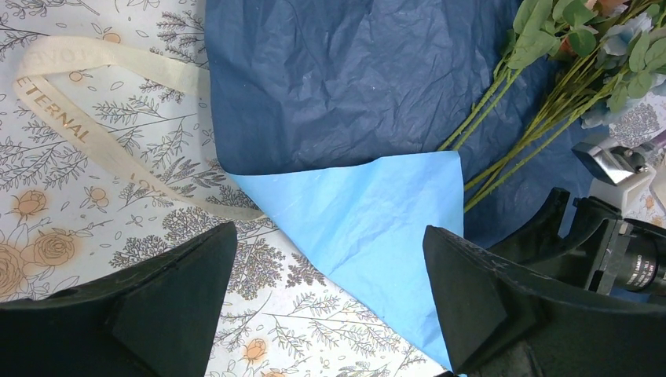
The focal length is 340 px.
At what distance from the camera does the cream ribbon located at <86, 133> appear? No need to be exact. 27 centimetres
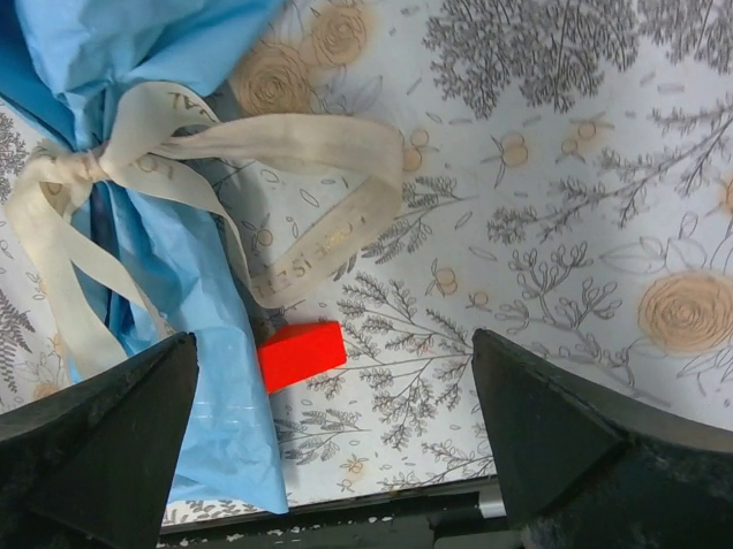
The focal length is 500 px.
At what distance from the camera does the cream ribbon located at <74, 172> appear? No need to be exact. 19 centimetres
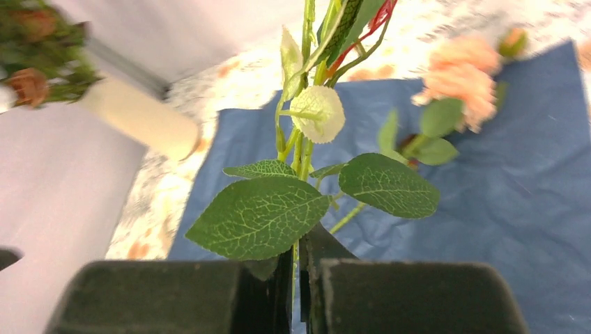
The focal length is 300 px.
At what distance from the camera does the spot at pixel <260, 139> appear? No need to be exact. 48 centimetres
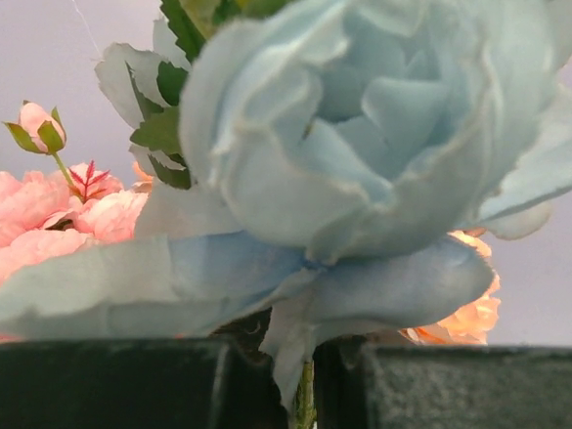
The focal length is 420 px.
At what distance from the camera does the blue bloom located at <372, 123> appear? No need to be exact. 6 centimetres
